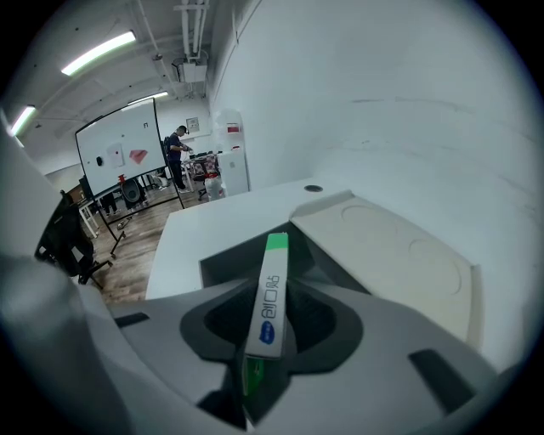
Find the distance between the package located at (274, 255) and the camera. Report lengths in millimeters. The range from the camera to the package located at (274, 255) is 115 mm.
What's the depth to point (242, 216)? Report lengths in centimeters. Measured from the camera, point (242, 216) is 31.3 cm away.
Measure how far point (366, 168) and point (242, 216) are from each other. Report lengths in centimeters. The straight-line distance between point (366, 168) and point (242, 216) is 40.5 cm.
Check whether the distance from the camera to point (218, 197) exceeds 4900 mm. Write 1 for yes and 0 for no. 0
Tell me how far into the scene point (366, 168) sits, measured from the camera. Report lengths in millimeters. Seen from the camera, point (366, 168) lies at a depth of 343 mm.
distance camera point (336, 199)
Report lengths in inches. Point (336, 199) lies at roughly 7.5 in from the camera.
